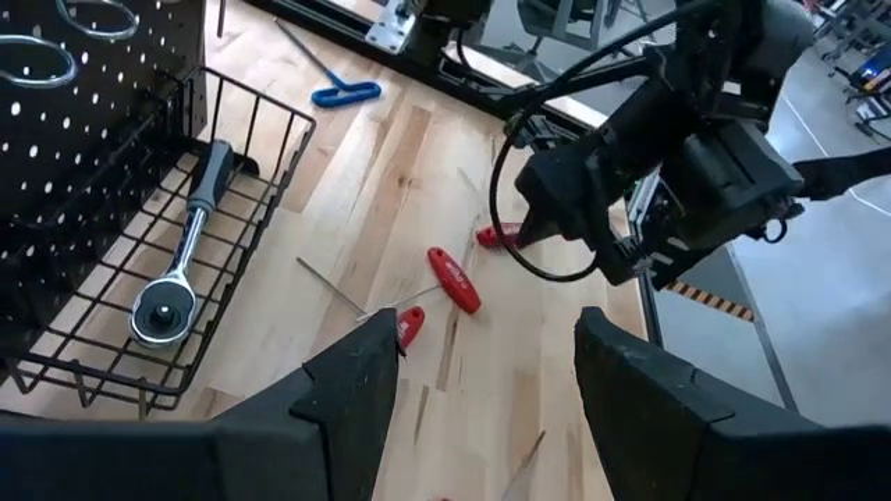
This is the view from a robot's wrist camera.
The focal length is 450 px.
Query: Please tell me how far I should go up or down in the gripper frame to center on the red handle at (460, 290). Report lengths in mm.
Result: 125 down
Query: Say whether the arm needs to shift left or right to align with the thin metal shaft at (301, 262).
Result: left
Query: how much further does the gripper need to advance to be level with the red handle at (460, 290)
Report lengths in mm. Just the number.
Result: 300
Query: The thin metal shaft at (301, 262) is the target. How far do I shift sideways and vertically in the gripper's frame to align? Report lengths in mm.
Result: 142 left; 89 down
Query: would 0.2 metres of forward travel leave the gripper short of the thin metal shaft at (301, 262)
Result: yes
